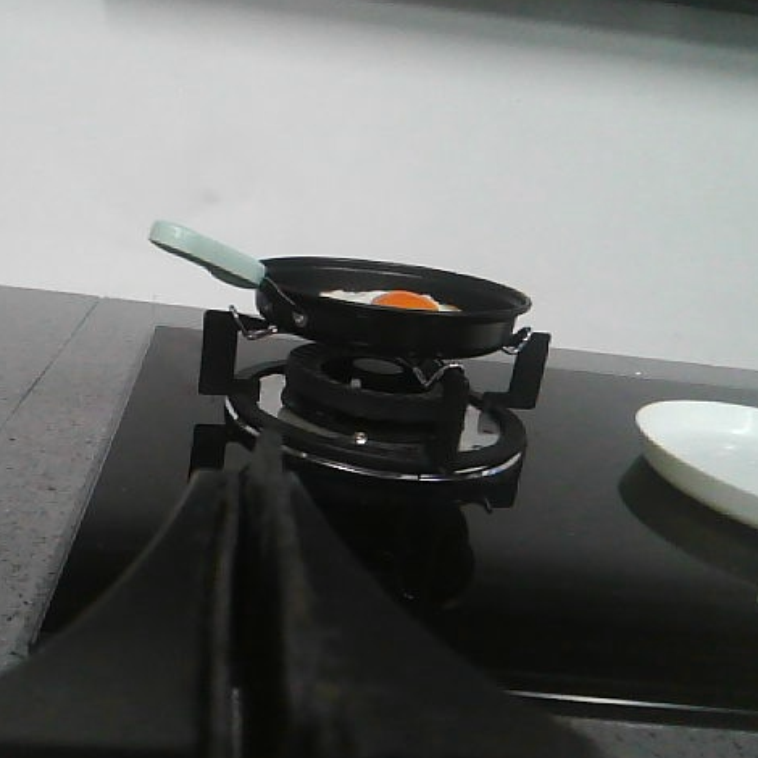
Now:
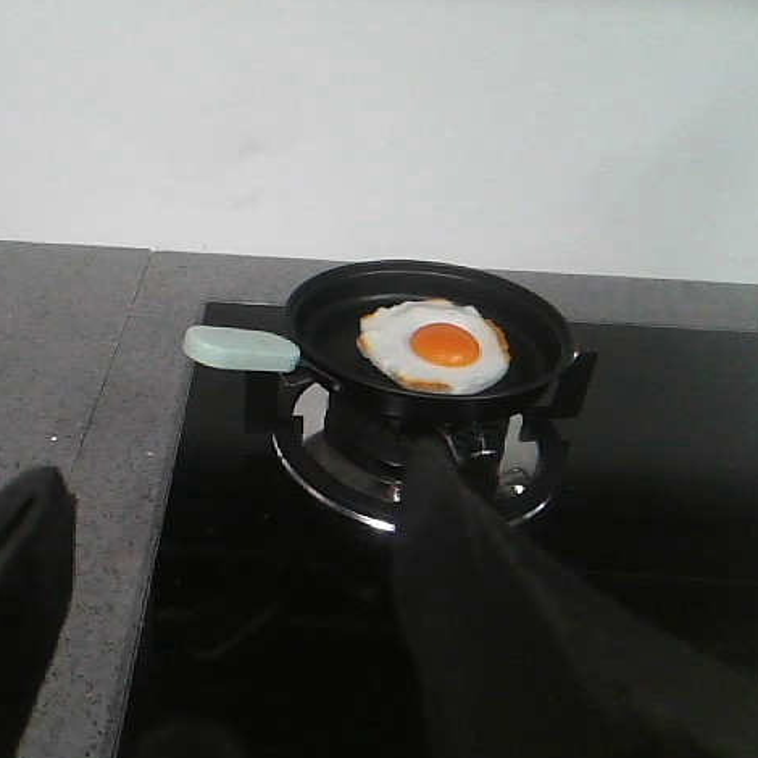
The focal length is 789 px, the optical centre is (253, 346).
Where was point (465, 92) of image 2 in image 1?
[408, 157]
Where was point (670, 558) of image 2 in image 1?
[644, 509]
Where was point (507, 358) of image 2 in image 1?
hidden
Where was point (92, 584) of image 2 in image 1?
[25, 495]
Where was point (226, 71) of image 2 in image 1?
[189, 121]
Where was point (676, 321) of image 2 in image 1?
[614, 375]
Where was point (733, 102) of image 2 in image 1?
[645, 183]
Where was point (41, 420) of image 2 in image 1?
out of view
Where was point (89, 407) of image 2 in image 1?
[29, 381]
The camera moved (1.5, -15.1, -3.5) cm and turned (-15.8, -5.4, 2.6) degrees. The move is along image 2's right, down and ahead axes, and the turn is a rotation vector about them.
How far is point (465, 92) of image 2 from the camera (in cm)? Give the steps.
In image 1: (408, 157)
Lens distortion: small
Without the rotation = (408, 157) rotated by (15.8, 5.4, -2.6) degrees = (495, -115)
Shift in y = -115 - 92 = -207 px
Pixels from centre = -115 - 346 = -461 px
Depth = (focal length × move down - pixels from centre × move ahead) / shift = (789 × (-15.1) - (-461) × (-3.5)) / (-207) = (-11913.9 - 1613.5) / (-207) = -13527.4 / (-207) = 65.3 cm
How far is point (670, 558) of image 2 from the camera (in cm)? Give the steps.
In image 1: (644, 509)
Lens distortion: small
Without the rotation = (644, 509) rotated by (15.8, 5.4, -2.6) degrees = (737, 271)
Shift in y = 271 - 558 = -287 px
Pixels from centre = 271 - 346 = -75 px
Depth = (focal length × move down - pixels from centre × move ahead) / shift = (789 × (-15.1) - (-75) × (-3.5)) / (-287) = (-11913.9 - 262.5) / (-287) = -12176.4 / (-287) = 42.4 cm
